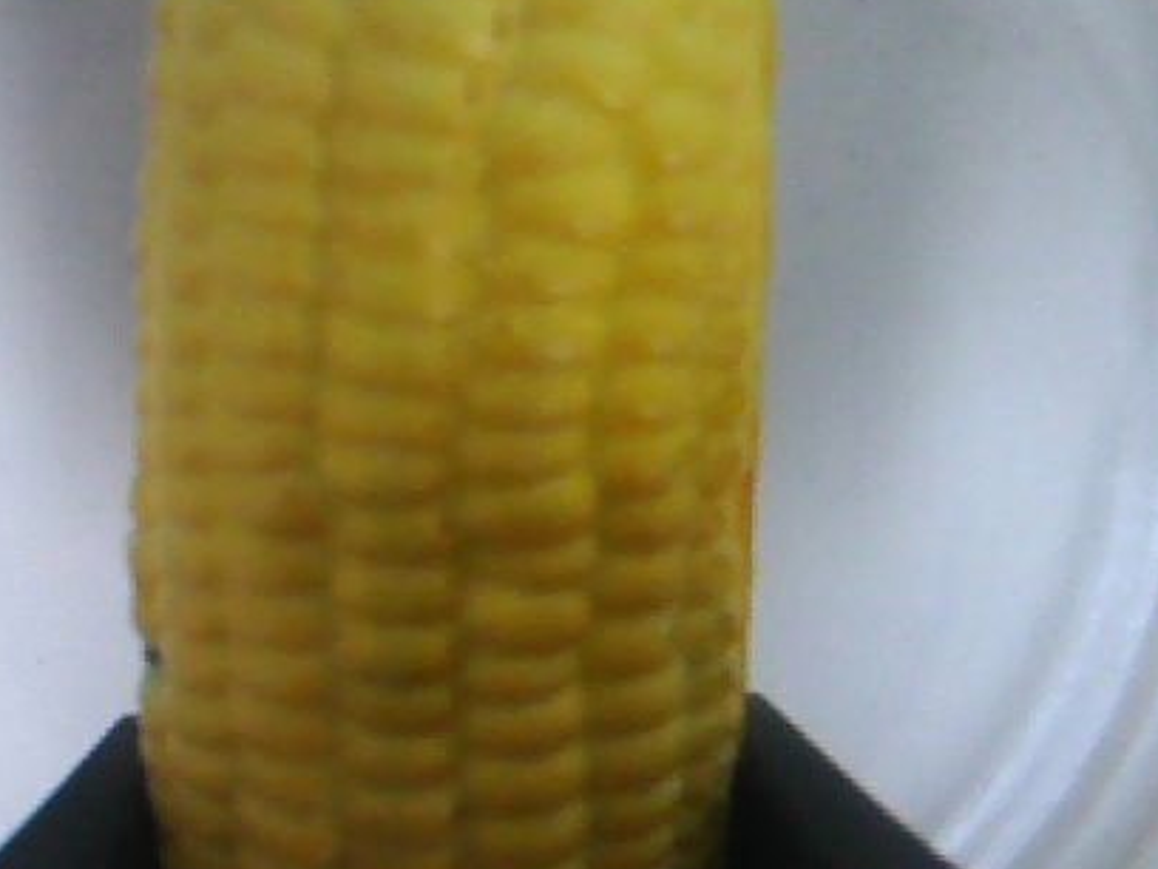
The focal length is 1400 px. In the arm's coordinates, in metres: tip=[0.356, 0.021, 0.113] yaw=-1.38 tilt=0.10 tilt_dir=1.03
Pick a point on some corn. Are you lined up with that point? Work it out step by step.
Corn: pixel (458, 180)
Going straight down, the gripper lands at: (439, 797)
Offset right in the image ~ 0.001 m
Offset up in the image ~ 0.055 m
Image right, in the arm's axes = (cos(yaw), sin(yaw)) = (cos(-1.38), sin(-1.38)) = (0.190, -0.982)
Image up, in the arm's axes = (-sin(yaw), cos(yaw)) = (0.982, 0.190)
Move = offset right * image right + offset up * image up = 0.001 * (0.190, -0.982) + 0.055 * (0.982, 0.190) = (0.054, 0.009) m
New position = tip + move = (0.356, 0.021) + (0.054, 0.009) = (0.410, 0.030) m
Length of the move = sqrt(0.054**2 + 0.009**2) = 0.055 m
Lined up (within 0.02 m)? 0.055 >= 0.02, so no
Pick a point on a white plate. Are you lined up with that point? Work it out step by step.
White plate: pixel (1071, 589)
Going straight down, the gripper lands at: (439, 797)
Offset right in the image ~ 0.066 m
Offset up in the image ~ 0.006 m
Image right, in the arm's axes = (cos(yaw), sin(yaw)) = (cos(-1.38), sin(-1.38)) = (0.190, -0.982)
Image up, in the arm's axes = (-sin(yaw), cos(yaw)) = (0.982, 0.190)
Move = offset right * image right + offset up * image up = 0.066 * (0.190, -0.982) + 0.006 * (0.982, 0.190) = (0.018, -0.064) m
New position = tip + move = (0.356, 0.021) + (0.018, -0.064) = (0.374, -0.043) m
Length of the move = sqrt(0.018**2 + (-0.064)**2) = 0.066 m
Lined up (within 0.02 m)? 0.066 >= 0.02, so no
